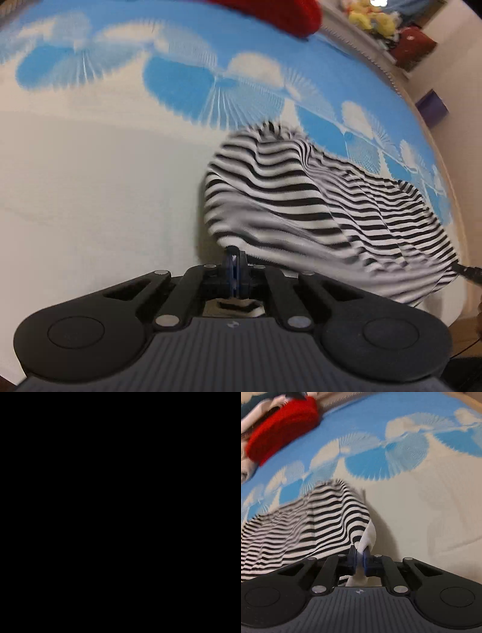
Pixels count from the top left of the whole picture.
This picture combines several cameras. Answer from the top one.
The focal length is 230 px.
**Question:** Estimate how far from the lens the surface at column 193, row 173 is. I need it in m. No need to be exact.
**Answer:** Approx. 0.27m

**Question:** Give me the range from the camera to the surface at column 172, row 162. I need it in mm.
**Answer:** Approx. 267mm

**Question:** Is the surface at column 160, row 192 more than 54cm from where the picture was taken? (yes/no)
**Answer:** No

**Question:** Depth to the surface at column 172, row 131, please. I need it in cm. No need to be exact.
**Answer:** Approx. 29cm

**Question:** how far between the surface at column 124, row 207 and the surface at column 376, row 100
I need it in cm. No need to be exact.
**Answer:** Approx. 90cm

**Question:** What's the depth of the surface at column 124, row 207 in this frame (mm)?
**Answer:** Approx. 224mm

